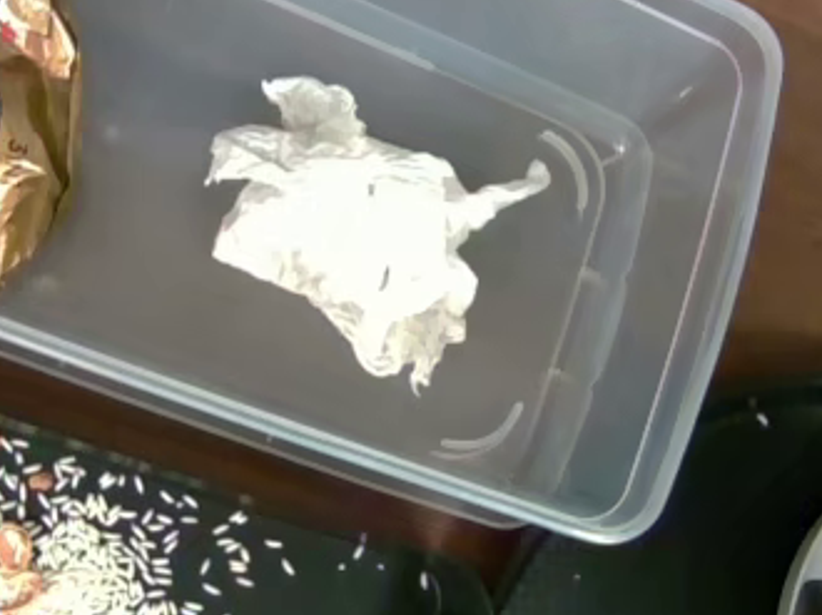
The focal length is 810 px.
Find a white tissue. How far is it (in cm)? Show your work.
Position in the image: (349, 242)
Endpoints: (217, 137), (477, 279)
Size in the image = √((477 - 217)² + (279 - 137)²) = 296 px
Real size ≈ 11.2 cm
Depth = focal length × real size / size in the image = 810 × 11.2 / 296 = 30.6 cm
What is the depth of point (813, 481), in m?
0.371
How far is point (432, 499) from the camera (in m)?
0.338
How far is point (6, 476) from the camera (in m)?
0.308
